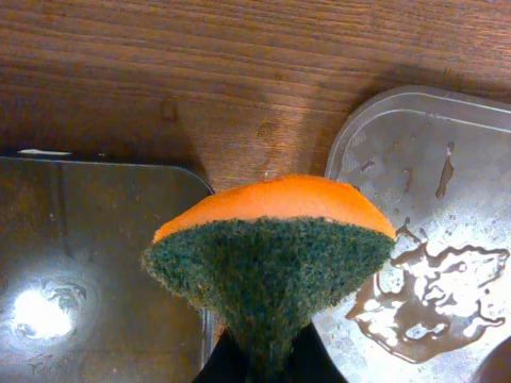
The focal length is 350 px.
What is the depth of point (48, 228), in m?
0.220
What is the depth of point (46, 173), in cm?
20.8
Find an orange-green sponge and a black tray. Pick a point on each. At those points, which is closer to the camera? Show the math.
Orange-green sponge: pixel (273, 255), depth ≈ 7.1 cm
Black tray: pixel (38, 265), depth ≈ 22.8 cm
Comparison: 7.1 < 22.8
Closer to the camera: orange-green sponge
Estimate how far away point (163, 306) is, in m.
0.247
